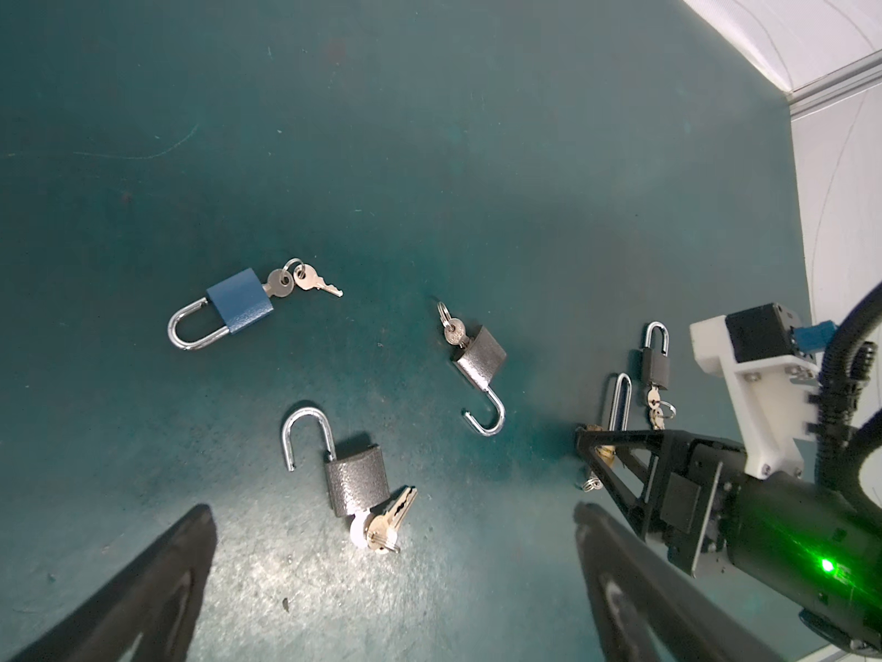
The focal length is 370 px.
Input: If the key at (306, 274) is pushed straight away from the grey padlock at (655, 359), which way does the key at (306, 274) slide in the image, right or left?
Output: Left.
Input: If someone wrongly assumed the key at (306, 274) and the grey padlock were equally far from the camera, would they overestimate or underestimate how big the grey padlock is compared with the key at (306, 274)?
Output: Underestimate.
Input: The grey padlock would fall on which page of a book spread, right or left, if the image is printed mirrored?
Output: Left.
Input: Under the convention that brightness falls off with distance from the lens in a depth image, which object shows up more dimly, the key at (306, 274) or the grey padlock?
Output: The grey padlock.
